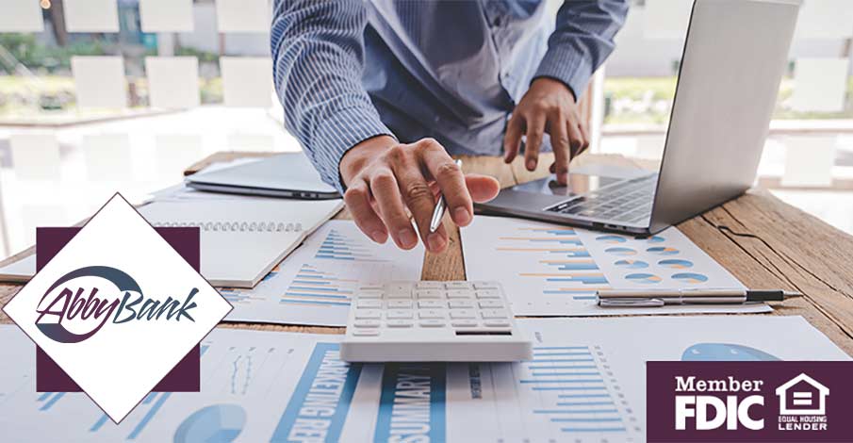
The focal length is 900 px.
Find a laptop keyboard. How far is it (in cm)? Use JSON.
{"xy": [615, 202], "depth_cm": 86.3}
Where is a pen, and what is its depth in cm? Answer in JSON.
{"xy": [688, 297], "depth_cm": 61.5}
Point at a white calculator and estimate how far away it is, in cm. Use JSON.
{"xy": [433, 323], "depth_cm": 55.2}
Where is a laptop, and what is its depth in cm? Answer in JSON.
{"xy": [268, 178], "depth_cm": 95.8}
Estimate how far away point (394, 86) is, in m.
1.059
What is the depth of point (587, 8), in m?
1.090
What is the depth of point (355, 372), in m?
0.531
